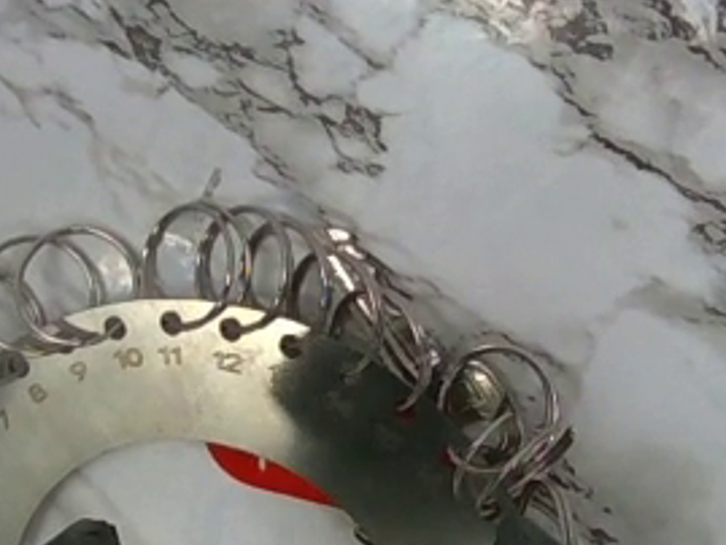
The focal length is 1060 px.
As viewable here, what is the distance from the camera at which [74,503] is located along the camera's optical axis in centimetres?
21.3

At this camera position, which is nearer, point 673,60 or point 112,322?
point 673,60

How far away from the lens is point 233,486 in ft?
0.668

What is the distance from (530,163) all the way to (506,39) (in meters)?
0.021

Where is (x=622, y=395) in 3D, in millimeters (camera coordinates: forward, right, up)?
(185, 45, -22)

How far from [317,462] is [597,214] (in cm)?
6.6

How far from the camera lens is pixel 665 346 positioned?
0.599 feet

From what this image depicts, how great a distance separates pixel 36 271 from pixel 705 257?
0.123m

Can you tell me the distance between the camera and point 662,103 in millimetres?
177

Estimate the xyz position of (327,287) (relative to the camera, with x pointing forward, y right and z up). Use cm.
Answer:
(19.2, -0.6, -0.3)

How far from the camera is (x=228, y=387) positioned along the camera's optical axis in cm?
19.3

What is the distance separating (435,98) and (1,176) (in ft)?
0.274

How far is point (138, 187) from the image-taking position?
0.197 metres

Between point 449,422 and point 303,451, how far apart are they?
1.09 inches

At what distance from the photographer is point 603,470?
7.41 inches

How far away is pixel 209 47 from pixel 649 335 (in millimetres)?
91

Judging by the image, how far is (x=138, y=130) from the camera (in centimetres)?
19.6

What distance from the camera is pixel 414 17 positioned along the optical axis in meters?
0.182

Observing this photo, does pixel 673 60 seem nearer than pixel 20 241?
Yes

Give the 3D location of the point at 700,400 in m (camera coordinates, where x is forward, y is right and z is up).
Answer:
(0.183, 0.058, -0.022)
